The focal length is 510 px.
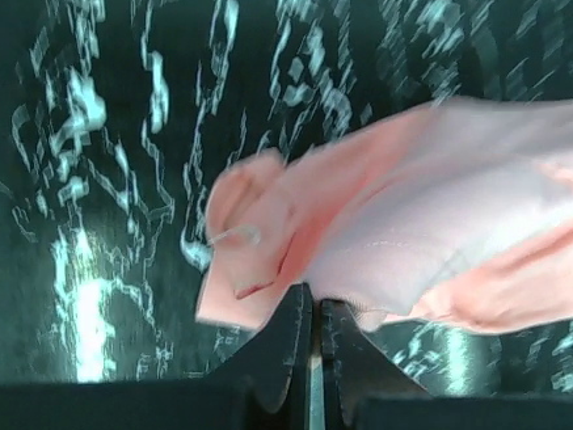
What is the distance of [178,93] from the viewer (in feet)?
1.324

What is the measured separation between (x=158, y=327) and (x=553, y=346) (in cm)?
36.2

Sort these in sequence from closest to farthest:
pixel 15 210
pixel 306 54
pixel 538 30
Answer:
pixel 15 210 < pixel 306 54 < pixel 538 30

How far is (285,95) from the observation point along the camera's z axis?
0.419m

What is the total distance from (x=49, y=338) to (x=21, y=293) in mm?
39

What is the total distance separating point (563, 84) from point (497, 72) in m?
0.072

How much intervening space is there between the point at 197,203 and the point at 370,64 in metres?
0.186

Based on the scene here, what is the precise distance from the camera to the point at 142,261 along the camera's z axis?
39.7 centimetres

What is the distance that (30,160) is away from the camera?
0.384 m

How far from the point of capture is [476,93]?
0.451 m

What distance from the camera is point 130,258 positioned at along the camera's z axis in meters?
0.396

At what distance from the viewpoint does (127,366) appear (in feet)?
1.295

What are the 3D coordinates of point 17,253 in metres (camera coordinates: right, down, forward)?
(-0.193, 0.028, 0.382)

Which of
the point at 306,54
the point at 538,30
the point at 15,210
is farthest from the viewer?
the point at 538,30

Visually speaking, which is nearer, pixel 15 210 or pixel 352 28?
pixel 15 210

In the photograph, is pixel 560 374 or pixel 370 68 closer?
pixel 370 68

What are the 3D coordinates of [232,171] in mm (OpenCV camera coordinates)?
(-39, -32, 387)

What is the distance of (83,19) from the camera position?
0.391m

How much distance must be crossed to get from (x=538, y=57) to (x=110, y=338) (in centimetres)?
44.5

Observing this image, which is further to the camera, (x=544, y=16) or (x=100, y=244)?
(x=544, y=16)

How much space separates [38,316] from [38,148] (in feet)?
0.401

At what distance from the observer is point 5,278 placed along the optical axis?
1.247 ft

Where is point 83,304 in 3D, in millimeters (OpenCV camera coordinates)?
(-151, 67, 389)
